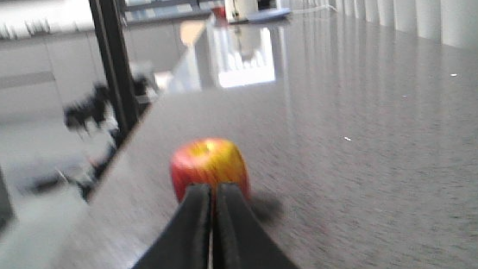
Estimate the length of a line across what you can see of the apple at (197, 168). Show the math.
Actual span ≈ 6.6 cm
Edge pixels: (171, 170), (245, 167)
Span in the image = sqrt((245 - 171)^2 + (170 - 167)^2) = 74 px
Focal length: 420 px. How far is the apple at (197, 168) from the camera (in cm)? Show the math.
Distance from the camera = focal length * actual span / span in the image = 420 * 6.6 / 74 = 37.5 cm
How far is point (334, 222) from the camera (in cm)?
35.7
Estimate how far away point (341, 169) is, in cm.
44.5
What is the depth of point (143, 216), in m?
0.42
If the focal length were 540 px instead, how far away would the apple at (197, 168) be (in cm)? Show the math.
Distance from the camera = focal length * actual span / span in the image = 540 * 6.6 / 74 = 48.2 cm
